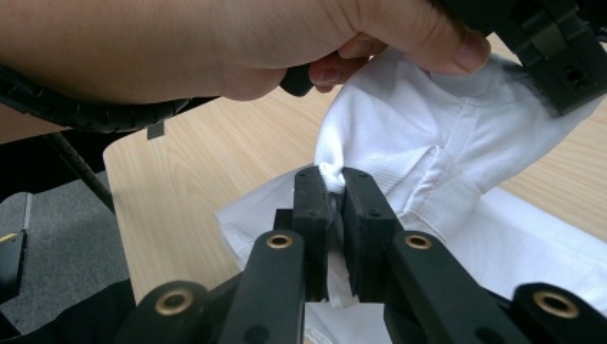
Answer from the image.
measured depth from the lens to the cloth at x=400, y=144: 12.3 centimeters
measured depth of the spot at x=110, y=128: 13.4 centimeters
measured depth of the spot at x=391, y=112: 12.6 centimeters
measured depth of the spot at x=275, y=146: 33.0 centimeters
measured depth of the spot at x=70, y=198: 129.7 centimeters
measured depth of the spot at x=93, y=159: 109.9 centimeters
